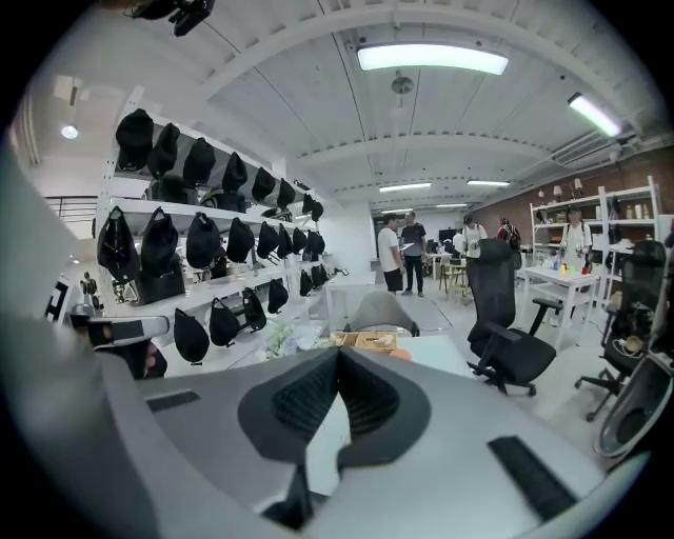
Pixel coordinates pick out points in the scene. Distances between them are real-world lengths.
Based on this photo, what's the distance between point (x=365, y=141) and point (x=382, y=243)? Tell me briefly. My estimate is 1.73 meters.
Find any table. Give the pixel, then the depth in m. (x=448, y=355), 0.58 meters
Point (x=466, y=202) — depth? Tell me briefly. Somewhere near 4.53 meters.
